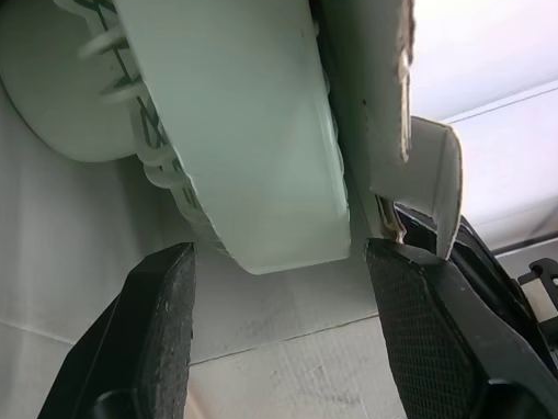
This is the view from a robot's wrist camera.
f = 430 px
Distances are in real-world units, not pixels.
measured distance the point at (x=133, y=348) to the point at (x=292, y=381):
3.7 inches
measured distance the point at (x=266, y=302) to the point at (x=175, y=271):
2.5 inches
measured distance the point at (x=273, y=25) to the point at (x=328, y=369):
4.6 inches
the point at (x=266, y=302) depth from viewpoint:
5.6 inches
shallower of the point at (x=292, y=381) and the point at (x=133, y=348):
the point at (x=133, y=348)
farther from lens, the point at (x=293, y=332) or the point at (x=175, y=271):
the point at (x=293, y=332)
